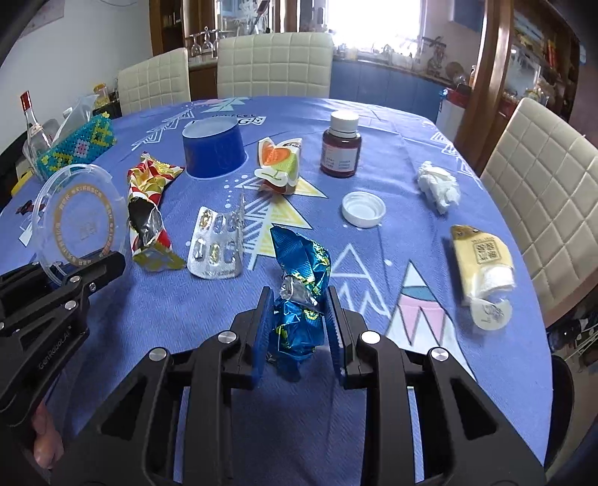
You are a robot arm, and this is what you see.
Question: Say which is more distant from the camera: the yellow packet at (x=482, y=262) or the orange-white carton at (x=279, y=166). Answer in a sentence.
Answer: When the yellow packet at (x=482, y=262) and the orange-white carton at (x=279, y=166) are compared by camera distance, the farther is the orange-white carton.

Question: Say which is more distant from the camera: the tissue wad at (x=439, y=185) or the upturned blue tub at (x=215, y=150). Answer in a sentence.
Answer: When the tissue wad at (x=439, y=185) and the upturned blue tub at (x=215, y=150) are compared by camera distance, the farther is the upturned blue tub.

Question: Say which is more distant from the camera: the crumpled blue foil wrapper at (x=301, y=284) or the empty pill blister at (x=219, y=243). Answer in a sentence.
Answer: When the crumpled blue foil wrapper at (x=301, y=284) and the empty pill blister at (x=219, y=243) are compared by camera distance, the farther is the empty pill blister.

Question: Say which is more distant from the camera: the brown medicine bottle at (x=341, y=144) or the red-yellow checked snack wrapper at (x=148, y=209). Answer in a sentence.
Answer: When the brown medicine bottle at (x=341, y=144) and the red-yellow checked snack wrapper at (x=148, y=209) are compared by camera distance, the farther is the brown medicine bottle.

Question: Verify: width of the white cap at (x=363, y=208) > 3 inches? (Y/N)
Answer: N

